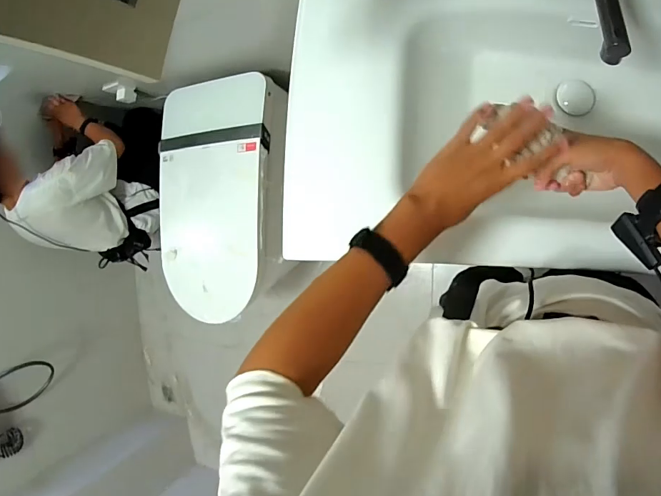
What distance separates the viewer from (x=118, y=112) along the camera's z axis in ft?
4.943

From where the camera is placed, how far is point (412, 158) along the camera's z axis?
24.61 inches

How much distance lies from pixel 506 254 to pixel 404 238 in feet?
0.730

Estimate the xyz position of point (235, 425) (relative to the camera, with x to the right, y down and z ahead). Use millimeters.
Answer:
(-86, 144, 346)

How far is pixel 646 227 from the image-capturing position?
1.209ft

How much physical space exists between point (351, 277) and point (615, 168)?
30.9 cm

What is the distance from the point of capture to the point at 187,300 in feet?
4.292

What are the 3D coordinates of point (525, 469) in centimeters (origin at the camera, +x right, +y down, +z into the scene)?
(11.9, 14.3, 23.6)

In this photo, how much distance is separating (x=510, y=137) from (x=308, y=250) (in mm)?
353

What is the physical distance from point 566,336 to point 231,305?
1.038m

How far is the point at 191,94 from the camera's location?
1.231 meters

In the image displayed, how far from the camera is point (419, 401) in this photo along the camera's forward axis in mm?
356

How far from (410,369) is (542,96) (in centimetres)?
52.2

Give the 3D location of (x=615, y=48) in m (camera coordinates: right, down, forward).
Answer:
(0.299, -0.236, 0.380)

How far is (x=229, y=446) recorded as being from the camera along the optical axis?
333 mm

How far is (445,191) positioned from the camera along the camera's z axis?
1.429 feet

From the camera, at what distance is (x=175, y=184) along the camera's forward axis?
49.86 inches

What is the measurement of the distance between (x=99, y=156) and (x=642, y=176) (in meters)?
1.356
